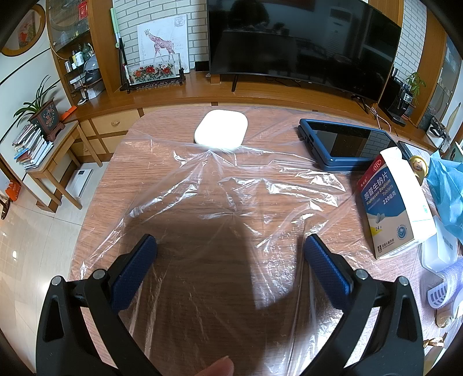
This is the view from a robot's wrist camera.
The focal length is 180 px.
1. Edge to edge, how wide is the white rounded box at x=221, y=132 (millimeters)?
Approximately 44mm.
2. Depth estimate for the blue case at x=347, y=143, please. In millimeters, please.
Approximately 150mm.
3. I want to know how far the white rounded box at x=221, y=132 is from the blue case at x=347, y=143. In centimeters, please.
Approximately 12.9cm.
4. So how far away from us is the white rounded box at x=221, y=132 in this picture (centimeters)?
Approximately 15.5cm.
